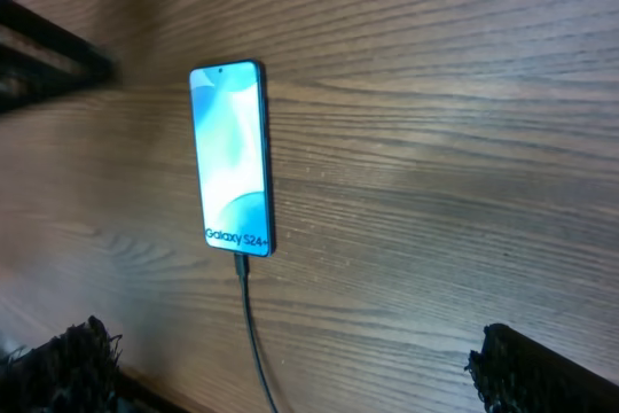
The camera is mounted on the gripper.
Query: What's the forward offset of the phone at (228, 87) from the fingertips along the tool axis?
Result: 9.2 inches
Query: Give the lateral move that would center the gripper on the phone.
Result: left 2.4 inches
Query: Vertical offset of the phone w.r.t. gripper axis, end-effector frame.
Result: up 1.3 inches
